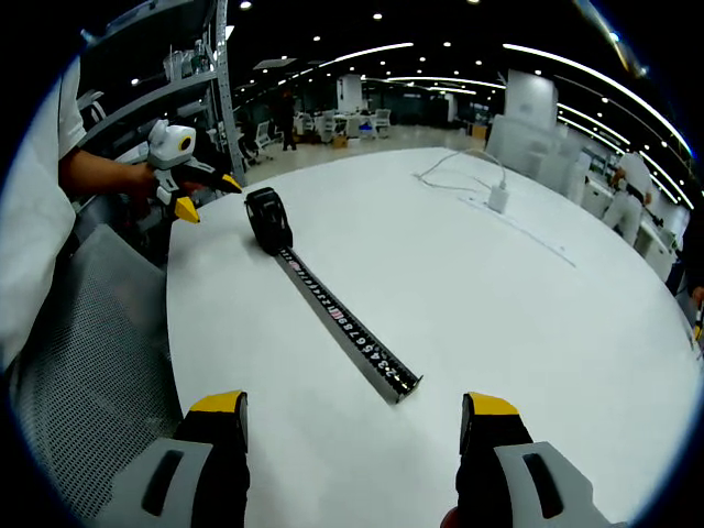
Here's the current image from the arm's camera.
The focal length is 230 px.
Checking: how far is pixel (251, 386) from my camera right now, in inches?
Pixel (251, 386) sits about 6.8 inches away.
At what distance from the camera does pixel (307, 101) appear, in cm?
414.3 centimeters.
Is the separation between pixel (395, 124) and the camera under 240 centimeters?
No
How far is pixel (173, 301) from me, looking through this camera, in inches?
I'd say 10.2 inches.
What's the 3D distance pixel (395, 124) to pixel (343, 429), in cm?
approx 587.6 centimeters
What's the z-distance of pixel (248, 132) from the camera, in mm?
3239 millimeters or so.
